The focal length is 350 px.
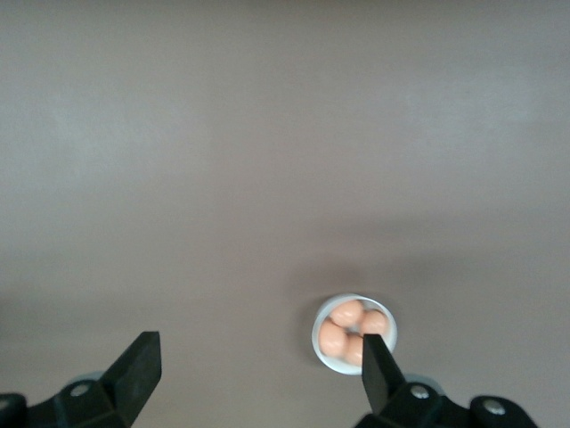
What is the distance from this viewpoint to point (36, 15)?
44.5 centimetres

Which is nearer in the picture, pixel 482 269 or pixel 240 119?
pixel 240 119

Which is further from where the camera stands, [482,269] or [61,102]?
[482,269]

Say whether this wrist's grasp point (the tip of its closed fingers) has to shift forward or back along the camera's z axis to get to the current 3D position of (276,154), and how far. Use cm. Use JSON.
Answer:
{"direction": "forward", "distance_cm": 33.0}

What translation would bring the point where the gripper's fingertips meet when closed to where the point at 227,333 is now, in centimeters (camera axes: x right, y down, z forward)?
(-8.0, 11.9, 36.0)

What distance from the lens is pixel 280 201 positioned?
1.653 feet

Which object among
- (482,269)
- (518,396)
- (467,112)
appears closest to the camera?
(467,112)

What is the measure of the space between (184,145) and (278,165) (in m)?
0.134

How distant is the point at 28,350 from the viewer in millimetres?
503

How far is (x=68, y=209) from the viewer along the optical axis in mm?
480

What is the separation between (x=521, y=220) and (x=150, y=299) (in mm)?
583

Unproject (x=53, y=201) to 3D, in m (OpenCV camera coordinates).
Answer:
(-0.326, -0.019, 0.477)

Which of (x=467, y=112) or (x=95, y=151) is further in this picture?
(x=467, y=112)

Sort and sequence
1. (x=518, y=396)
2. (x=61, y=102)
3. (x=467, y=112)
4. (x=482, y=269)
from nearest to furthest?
1. (x=61, y=102)
2. (x=467, y=112)
3. (x=482, y=269)
4. (x=518, y=396)

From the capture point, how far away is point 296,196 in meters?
0.504

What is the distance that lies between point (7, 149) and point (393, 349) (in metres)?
0.634

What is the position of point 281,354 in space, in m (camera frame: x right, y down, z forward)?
(-0.008, 0.217, 0.536)

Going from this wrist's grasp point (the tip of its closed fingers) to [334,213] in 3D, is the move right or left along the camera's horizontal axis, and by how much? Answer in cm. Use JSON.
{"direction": "right", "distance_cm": 8.1}

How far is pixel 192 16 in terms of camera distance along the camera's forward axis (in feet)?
1.512

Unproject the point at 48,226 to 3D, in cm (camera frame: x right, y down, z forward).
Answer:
(-33.7, 1.6, 48.2)

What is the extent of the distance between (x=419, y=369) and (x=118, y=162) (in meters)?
0.562

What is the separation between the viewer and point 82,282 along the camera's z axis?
0.496 metres

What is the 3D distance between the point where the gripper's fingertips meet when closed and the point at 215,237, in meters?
0.353

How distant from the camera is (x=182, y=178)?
48.8 cm

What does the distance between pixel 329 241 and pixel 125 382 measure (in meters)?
0.419

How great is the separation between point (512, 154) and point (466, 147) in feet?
0.250

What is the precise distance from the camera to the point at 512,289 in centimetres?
55.3
